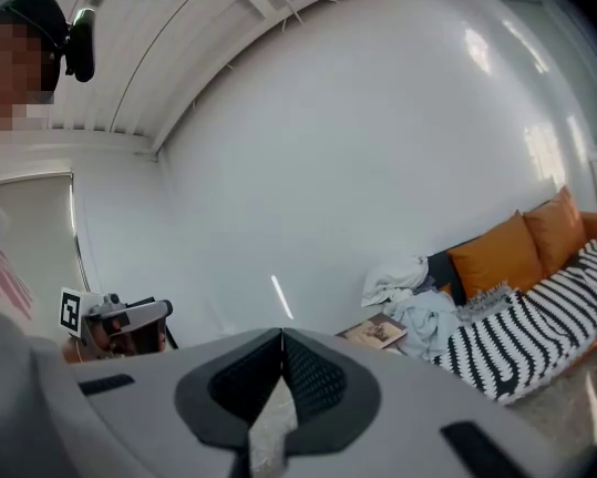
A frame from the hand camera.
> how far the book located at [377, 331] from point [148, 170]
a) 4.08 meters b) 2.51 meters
b
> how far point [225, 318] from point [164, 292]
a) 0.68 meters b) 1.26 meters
a
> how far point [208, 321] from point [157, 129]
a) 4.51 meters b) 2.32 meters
b
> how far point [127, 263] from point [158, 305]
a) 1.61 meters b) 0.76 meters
a
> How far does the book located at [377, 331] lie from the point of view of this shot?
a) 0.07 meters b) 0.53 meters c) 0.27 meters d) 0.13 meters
b
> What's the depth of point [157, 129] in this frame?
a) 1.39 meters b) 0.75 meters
a
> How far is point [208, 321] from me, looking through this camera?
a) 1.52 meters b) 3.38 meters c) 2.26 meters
a
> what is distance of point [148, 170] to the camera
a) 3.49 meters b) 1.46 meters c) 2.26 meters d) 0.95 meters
b
